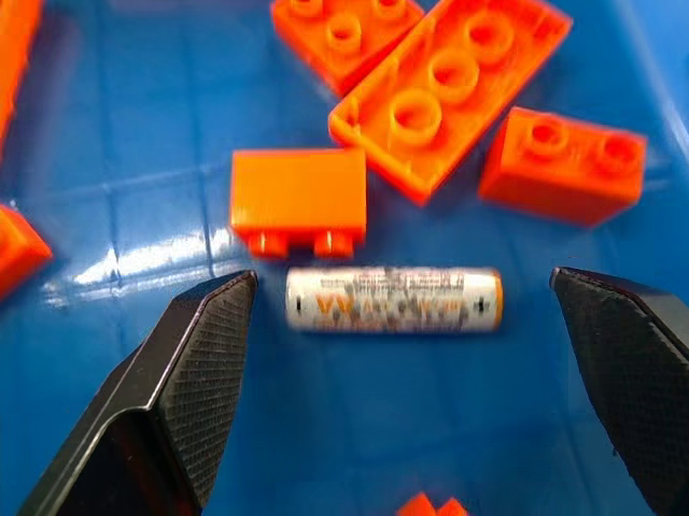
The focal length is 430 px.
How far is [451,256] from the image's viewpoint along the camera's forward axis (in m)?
0.108

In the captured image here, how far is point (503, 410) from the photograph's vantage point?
98 mm

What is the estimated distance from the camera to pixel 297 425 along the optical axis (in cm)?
9.7

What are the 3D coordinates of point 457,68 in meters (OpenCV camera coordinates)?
(0.030, -0.048, 0.106)

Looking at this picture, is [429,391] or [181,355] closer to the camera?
[181,355]

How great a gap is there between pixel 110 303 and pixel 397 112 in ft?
0.278

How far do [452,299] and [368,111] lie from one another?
0.165 feet

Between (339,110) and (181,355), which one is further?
(339,110)

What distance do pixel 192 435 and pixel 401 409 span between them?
51mm

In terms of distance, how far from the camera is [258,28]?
12.5 cm

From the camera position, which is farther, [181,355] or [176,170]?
[176,170]

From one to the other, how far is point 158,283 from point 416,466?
7.6cm

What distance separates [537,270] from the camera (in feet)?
0.352

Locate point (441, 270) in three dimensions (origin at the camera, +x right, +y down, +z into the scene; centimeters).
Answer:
(2.4, 0.3, 9.9)

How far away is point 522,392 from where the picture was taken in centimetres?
9.9

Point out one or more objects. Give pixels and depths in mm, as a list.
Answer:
- orange brick (298, 199): 94 mm
- silver battery (394, 301): 95 mm

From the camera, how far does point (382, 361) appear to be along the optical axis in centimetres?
10.1

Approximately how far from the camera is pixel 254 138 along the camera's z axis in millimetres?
117
